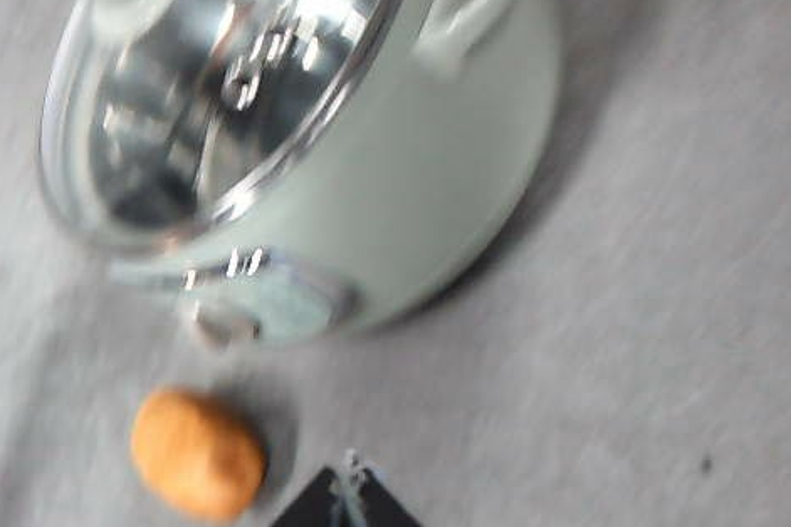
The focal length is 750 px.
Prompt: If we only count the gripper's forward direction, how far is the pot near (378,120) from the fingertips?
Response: 6.8 in

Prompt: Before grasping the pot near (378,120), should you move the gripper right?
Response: yes

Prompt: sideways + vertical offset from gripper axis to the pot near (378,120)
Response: right: 0.4 in / up: 1.8 in

